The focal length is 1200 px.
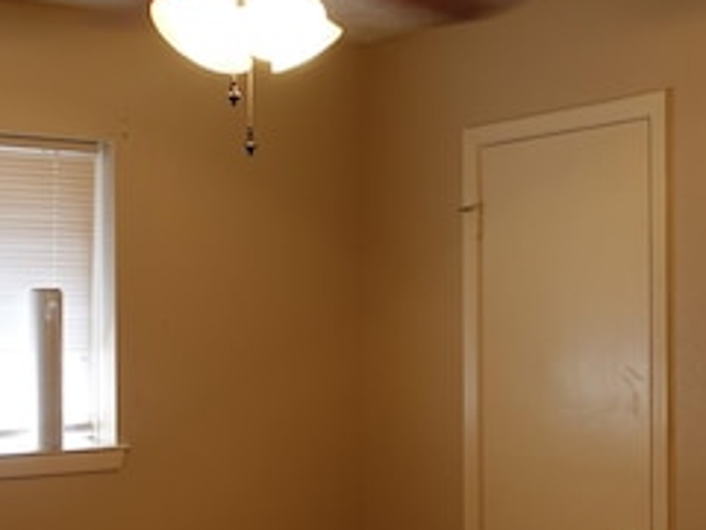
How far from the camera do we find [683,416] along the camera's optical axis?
121 inches

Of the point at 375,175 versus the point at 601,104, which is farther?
the point at 375,175

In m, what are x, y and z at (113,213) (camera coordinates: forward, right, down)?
(3.43, -0.70, -0.15)

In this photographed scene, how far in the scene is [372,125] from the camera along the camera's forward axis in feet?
13.1

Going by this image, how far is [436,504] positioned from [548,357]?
2.09 ft

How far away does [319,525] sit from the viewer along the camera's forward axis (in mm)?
3844

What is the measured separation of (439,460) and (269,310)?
2.30ft

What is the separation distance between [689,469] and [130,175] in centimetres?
172

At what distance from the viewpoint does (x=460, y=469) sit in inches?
143

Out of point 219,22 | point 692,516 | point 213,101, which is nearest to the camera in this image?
point 219,22

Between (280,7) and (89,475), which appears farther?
(89,475)

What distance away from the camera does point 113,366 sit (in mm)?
3409

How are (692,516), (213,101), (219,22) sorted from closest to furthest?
1. (219,22)
2. (692,516)
3. (213,101)

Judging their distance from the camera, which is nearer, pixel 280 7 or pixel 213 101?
pixel 280 7

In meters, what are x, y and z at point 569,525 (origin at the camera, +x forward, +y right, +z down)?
(3.32, 0.58, 0.71)

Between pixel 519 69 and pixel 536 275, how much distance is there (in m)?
0.60

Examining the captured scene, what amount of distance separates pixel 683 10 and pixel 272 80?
128cm

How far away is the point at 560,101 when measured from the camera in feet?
11.2

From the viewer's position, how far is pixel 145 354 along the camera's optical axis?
3.47 meters

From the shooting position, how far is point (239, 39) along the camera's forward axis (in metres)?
1.87

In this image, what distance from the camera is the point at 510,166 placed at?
353cm

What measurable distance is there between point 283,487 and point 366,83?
4.43ft

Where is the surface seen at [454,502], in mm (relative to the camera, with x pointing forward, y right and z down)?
(3648, 301, 718)
